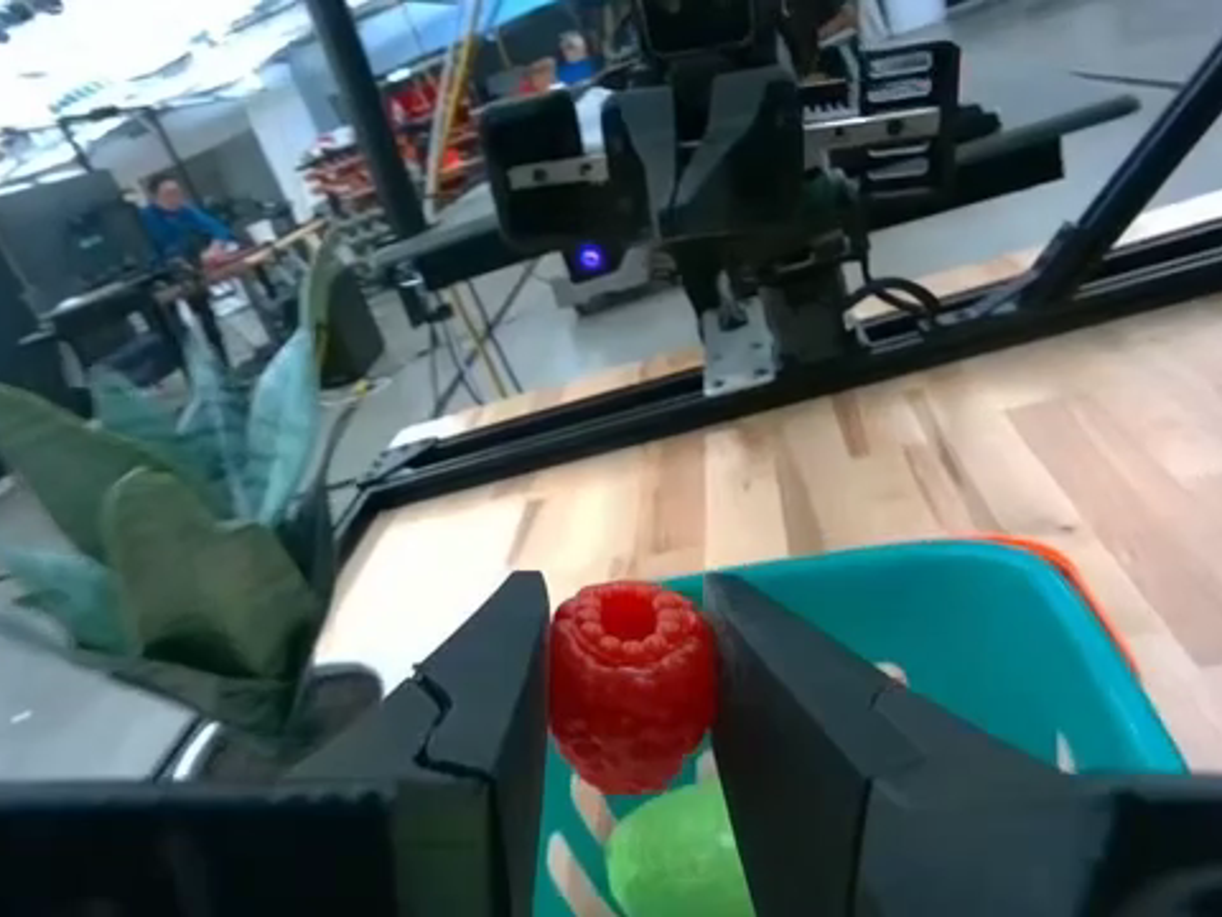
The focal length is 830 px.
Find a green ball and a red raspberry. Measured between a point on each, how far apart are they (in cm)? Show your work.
Green ball: at (673, 849), depth: about 26.0 cm
Red raspberry: at (632, 638), depth: about 9.5 cm
Gap across the image: about 10.6 cm
Depth gap = 26.0 - 9.5 = 16.5 cm
Distance = sqrt(gap across the image^2 + depth gap^2) = sqrt(10.6^2 + 16.5^2) = 19.6 cm
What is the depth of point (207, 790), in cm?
3.5
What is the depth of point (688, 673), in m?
0.093
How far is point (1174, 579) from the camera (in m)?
0.330
